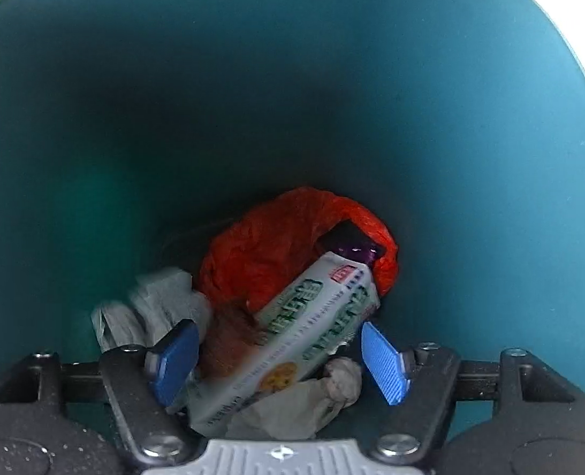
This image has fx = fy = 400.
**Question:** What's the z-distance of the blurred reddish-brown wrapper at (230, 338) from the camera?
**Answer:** Looks like 0.281 meters.

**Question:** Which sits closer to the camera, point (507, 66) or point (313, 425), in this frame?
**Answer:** Point (507, 66) is in front.

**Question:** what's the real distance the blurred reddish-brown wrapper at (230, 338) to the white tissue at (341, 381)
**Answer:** That's roughly 0.089 meters.

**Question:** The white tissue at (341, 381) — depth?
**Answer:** 0.288 meters from the camera.

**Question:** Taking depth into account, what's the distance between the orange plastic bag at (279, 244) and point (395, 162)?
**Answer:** The distance is about 0.112 meters.

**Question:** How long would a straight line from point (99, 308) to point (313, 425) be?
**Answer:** That's roughly 0.179 meters.

